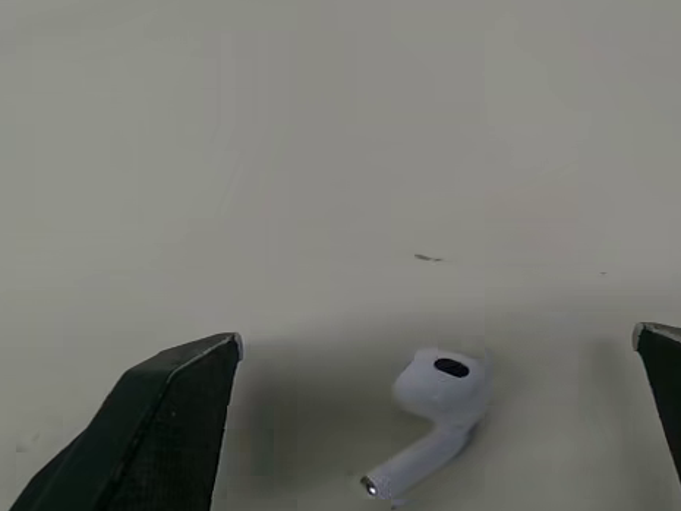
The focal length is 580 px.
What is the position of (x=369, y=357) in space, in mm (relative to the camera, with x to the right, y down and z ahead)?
(6, 21, 115)

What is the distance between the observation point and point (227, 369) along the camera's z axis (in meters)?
0.10

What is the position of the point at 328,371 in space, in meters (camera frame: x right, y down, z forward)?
(-0.002, 0.024, 0.114)

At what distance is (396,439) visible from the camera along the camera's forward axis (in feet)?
0.35

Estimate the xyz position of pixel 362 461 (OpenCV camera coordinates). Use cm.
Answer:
(0.4, 3.9, 10.5)

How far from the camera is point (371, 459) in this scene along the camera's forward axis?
105mm

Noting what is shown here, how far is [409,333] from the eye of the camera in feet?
0.39

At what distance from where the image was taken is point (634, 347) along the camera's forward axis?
0.10 m

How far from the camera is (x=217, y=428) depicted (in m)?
0.09

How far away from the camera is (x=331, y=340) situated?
11.8 cm

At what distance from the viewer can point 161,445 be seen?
69 mm

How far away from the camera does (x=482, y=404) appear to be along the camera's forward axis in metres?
0.11
